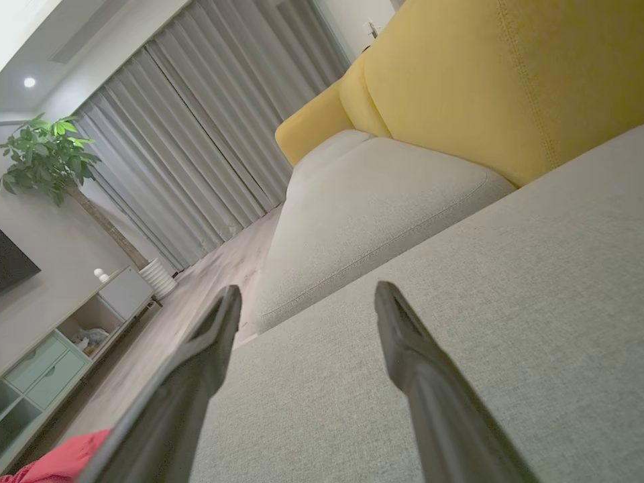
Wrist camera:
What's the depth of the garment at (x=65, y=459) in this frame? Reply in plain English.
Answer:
The camera is 0.36 m from the garment at (x=65, y=459).
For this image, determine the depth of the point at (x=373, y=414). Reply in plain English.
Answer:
It's 0.24 m away.
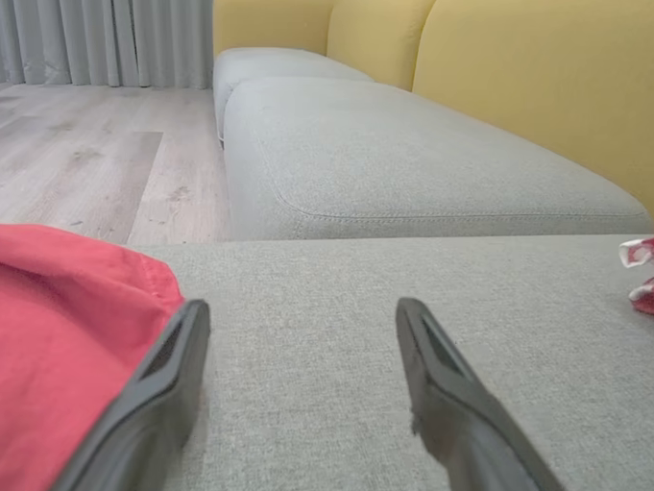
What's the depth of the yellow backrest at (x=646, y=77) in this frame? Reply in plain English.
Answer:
The camera is 0.76 m from the yellow backrest at (x=646, y=77).
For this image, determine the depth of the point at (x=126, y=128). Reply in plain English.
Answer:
It's 2.22 m away.
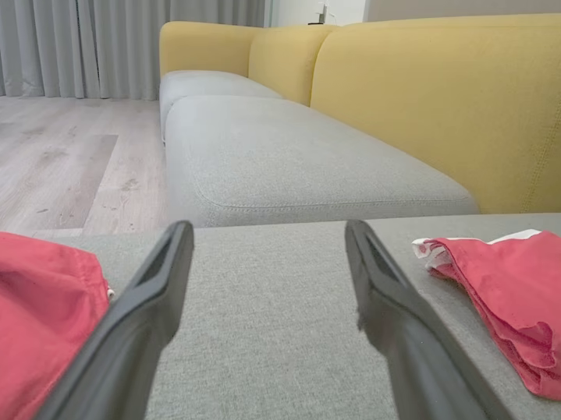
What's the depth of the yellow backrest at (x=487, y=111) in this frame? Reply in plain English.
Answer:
The camera is 0.78 m from the yellow backrest at (x=487, y=111).
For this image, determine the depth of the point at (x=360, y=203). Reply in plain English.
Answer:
It's 0.66 m away.
